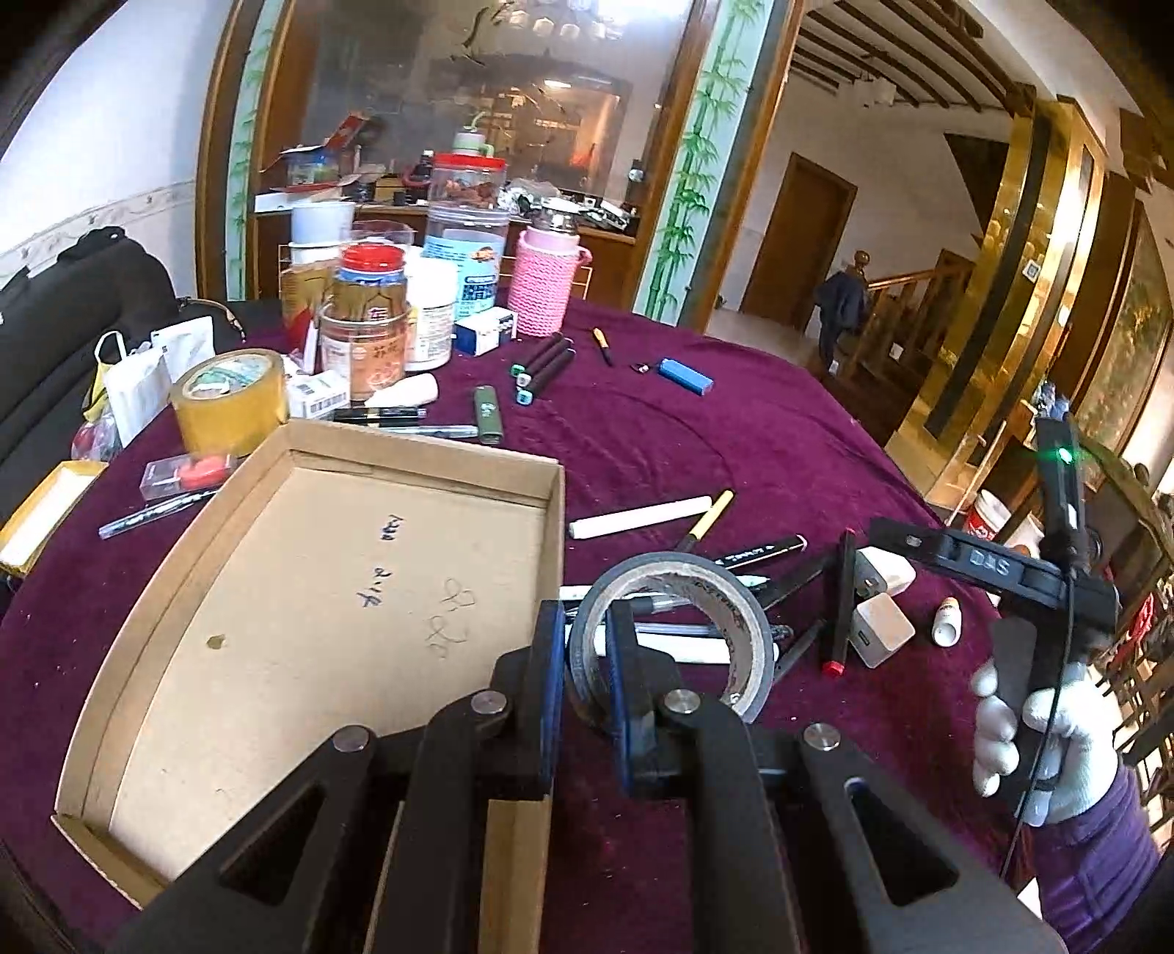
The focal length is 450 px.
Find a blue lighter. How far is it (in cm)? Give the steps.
Position in the image: (686, 376)
Endpoints: (658, 363), (710, 390)
Apparent size = sqrt((710 - 658)**2 + (390 - 363)**2) = 59 px
True size ~ 7.5 cm
Depth = focal length * true size / apparent size = 450 * 7.5 / 59 = 57.2 cm
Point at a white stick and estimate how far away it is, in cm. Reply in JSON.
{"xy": [638, 515], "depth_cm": 32.0}
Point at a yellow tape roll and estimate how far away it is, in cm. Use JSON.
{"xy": [229, 400], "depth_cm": 25.3}
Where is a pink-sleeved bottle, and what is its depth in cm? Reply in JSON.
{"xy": [541, 279], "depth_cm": 50.9}
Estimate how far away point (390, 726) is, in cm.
16.9
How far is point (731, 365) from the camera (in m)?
0.672
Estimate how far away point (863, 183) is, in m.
3.419
